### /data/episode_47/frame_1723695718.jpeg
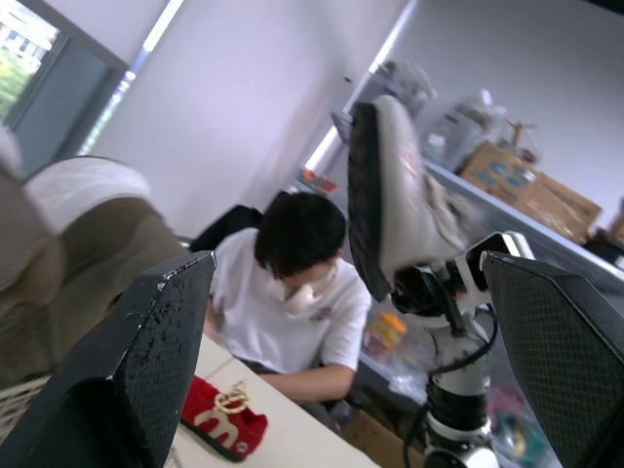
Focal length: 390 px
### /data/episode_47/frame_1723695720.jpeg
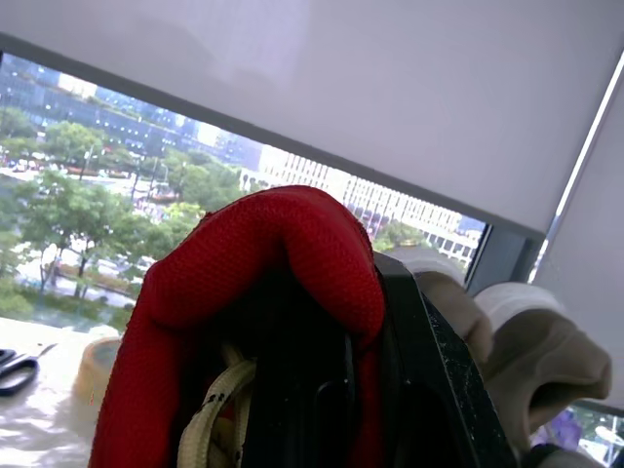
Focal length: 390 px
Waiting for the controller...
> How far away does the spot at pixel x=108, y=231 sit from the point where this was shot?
~82.6 cm
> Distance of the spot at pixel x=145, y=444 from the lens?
~6.7 cm
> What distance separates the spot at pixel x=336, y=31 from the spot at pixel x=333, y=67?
~7.2 cm
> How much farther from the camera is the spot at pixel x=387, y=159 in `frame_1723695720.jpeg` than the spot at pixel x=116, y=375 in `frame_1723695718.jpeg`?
86.5 cm
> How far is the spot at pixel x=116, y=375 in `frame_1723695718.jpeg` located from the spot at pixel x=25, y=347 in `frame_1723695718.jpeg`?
~18.8 cm
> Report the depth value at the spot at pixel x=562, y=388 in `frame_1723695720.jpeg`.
~25.2 cm
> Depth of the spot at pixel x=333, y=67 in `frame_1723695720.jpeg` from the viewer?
~82.1 cm
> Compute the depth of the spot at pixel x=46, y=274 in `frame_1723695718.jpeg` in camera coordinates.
~16.1 cm
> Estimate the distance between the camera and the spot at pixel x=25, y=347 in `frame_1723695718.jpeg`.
~19.5 cm
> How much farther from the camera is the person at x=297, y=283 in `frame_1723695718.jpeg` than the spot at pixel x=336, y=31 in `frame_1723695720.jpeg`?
12.9 cm
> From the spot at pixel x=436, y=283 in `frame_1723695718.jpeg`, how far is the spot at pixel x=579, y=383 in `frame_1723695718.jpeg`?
~24.0 cm
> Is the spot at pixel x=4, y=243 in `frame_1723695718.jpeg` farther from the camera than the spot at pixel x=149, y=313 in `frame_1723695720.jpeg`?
yes
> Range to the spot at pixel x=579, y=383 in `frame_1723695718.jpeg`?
~6.5 cm
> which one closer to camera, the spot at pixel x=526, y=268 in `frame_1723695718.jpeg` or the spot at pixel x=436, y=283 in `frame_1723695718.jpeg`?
the spot at pixel x=526, y=268 in `frame_1723695718.jpeg`
